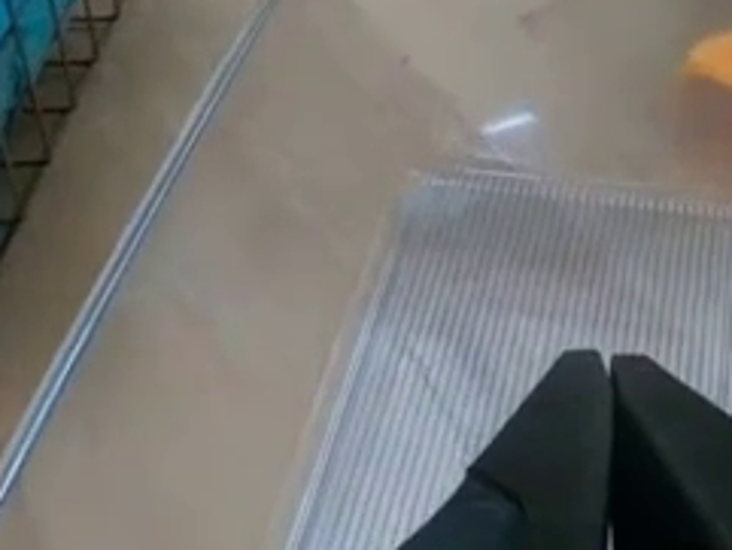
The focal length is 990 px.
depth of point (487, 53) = 38.7 cm.
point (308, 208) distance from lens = 35.2 cm.
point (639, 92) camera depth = 35.9 cm.
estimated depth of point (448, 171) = 35.1 cm.
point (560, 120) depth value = 35.7 cm.
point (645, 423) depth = 8.4 cm.
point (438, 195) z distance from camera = 34.5 cm.
